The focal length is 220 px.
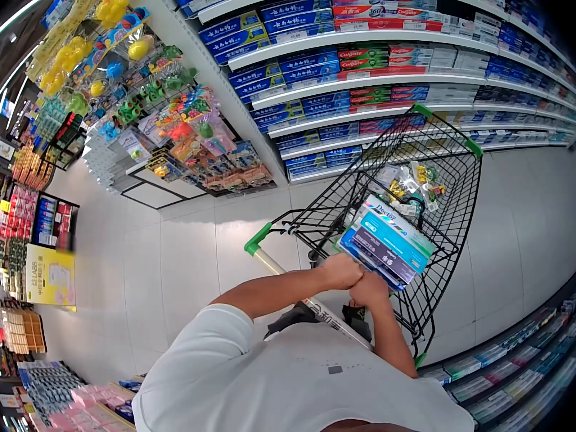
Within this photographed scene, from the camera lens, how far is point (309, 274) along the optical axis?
468mm

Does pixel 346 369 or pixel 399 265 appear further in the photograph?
pixel 399 265

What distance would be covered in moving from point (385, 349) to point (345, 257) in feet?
0.747

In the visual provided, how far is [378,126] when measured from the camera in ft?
3.449

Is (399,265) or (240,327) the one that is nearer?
(240,327)

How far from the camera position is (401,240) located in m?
0.508

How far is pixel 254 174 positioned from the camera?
1.221 metres

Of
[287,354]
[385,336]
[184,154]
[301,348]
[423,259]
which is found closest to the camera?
[287,354]

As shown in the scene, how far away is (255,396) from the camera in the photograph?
0.498 ft

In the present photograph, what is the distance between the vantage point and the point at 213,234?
1.601 metres

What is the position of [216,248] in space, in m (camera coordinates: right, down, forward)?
(-0.523, 0.238, 1.559)

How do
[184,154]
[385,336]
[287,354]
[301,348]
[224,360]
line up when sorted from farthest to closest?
1. [184,154]
2. [385,336]
3. [301,348]
4. [287,354]
5. [224,360]

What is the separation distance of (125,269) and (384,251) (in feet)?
7.244

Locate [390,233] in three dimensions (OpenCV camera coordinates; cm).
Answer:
(26.0, 4.4, 52.0)

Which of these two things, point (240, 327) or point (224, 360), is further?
point (240, 327)

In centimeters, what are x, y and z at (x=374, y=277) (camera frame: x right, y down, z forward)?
(19.9, 13.8, 46.6)

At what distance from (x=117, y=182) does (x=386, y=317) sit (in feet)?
5.457

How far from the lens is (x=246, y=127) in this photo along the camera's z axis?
0.938 metres

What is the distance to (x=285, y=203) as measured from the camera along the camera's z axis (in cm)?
152.4

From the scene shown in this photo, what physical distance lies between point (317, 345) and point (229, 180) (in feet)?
3.653

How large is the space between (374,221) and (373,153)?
2.188 feet

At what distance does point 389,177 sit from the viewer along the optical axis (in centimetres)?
91.8

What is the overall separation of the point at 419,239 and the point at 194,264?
154.2 centimetres
